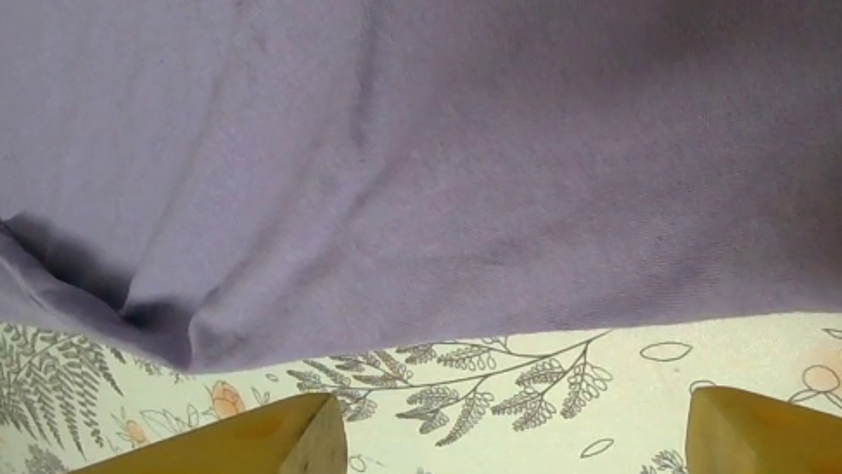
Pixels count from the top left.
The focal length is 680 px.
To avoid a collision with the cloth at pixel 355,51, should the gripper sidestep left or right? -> Right
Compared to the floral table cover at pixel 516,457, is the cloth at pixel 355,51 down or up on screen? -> Up
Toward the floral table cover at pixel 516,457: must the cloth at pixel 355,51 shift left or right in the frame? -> Right
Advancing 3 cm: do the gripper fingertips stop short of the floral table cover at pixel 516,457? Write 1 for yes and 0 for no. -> 1
